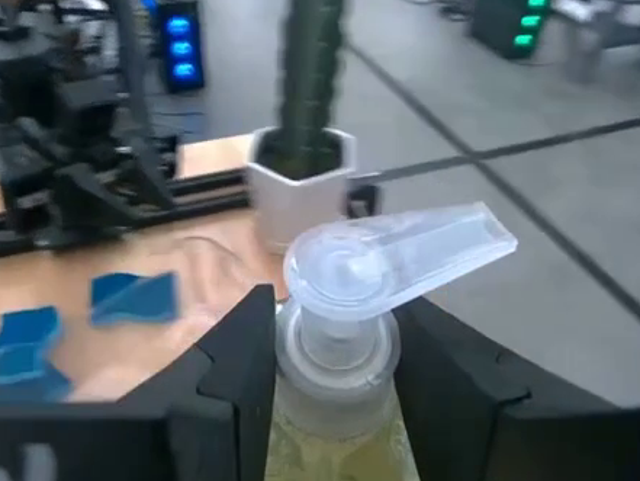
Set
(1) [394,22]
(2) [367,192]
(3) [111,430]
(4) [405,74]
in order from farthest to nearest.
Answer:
1. (1) [394,22]
2. (4) [405,74]
3. (2) [367,192]
4. (3) [111,430]

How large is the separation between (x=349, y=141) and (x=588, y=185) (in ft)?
6.583

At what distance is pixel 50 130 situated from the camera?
46.2 cm

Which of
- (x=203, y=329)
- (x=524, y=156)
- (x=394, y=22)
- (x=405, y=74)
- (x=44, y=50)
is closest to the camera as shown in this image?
(x=44, y=50)

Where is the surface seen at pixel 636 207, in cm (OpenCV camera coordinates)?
(137.1, -14.6, 213.0)

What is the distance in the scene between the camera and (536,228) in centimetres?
199.2

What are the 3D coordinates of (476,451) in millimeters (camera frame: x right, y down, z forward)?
(22, 29, 67)

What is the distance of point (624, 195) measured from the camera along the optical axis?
7.170 feet

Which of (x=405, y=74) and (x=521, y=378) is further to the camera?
(x=405, y=74)

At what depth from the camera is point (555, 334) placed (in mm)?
1617

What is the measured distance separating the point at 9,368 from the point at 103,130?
279mm

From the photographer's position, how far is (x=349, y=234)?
101mm

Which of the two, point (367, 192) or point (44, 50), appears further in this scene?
point (367, 192)

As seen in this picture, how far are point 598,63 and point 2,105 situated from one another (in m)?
3.593

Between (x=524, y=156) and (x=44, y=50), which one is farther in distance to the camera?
(x=524, y=156)

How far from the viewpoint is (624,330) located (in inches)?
64.85

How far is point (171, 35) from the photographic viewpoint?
245.9 cm

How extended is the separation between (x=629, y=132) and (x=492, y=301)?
1.546 metres

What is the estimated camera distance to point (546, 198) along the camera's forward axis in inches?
84.21

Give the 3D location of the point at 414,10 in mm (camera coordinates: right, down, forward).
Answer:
(734, -1796, 3714)

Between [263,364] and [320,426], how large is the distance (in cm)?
2.8

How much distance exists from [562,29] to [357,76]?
5.449ft

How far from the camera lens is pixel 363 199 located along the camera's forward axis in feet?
2.375
